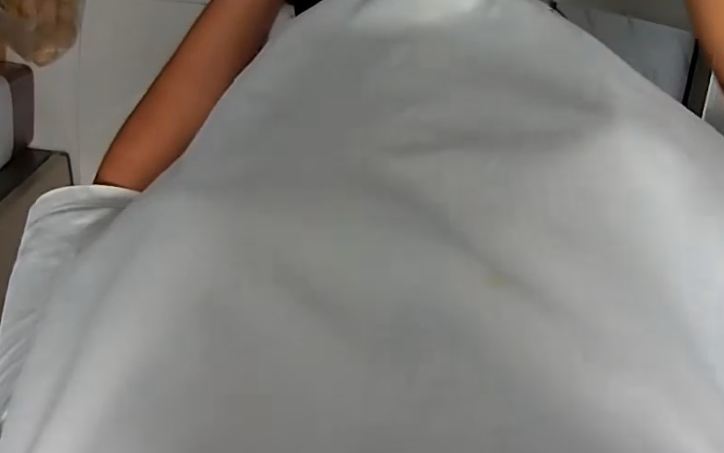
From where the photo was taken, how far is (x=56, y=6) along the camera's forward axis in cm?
124.3

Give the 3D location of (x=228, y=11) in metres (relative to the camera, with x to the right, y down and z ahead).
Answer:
(-0.112, -0.171, 0.434)

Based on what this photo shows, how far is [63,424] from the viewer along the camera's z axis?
0.214m

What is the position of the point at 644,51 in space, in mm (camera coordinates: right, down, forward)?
(576, -337, 1016)

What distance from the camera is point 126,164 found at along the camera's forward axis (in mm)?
408

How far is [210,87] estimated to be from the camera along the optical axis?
427 mm

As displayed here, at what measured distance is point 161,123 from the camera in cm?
41.8

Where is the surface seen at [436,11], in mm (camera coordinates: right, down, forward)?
(51, -146, 368)

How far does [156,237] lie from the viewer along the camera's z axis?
0.894 ft

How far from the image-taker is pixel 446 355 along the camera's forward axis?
0.213 m

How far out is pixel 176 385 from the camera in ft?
0.715

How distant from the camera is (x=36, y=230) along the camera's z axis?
366mm
